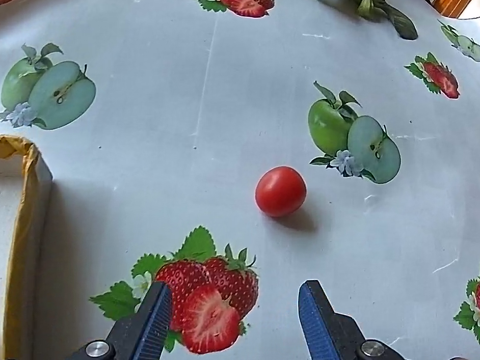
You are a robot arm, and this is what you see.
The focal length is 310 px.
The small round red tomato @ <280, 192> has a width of 3.3 cm.
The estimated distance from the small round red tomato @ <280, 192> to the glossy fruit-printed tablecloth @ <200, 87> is 10.2 cm.
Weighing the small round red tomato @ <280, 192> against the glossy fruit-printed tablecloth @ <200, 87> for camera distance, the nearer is the small round red tomato.
